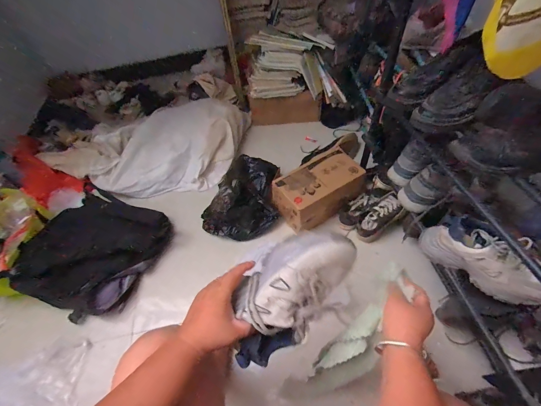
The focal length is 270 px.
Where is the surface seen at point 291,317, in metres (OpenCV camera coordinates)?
(0.030, 0.163, 0.386)

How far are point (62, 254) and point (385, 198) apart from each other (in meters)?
1.19

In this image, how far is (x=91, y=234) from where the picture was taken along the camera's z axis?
1.04m

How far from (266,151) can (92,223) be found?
0.84 m

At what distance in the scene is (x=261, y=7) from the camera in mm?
1279

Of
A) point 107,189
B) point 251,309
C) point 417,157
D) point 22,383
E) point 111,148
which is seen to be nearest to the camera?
point 251,309

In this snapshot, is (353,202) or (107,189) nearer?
(353,202)

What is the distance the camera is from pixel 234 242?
1057 mm

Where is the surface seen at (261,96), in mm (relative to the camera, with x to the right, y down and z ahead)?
(-44, -508, 1292)

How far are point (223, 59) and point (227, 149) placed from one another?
51.4 centimetres

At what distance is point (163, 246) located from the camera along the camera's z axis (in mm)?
1059

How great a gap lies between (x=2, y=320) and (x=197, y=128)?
1057 millimetres

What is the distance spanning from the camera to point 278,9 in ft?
4.23

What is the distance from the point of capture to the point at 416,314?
417mm

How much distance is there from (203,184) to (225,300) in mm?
863

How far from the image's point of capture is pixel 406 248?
0.91 m

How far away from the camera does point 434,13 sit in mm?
797

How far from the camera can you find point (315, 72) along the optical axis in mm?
1237

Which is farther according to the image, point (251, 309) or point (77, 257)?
point (77, 257)

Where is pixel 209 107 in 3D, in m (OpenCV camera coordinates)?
(-0.327, -0.507, 1.446)

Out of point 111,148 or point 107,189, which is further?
point 111,148

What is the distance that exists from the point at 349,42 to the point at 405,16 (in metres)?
0.41

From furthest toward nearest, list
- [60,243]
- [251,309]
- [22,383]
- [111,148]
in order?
[111,148] → [60,243] → [22,383] → [251,309]
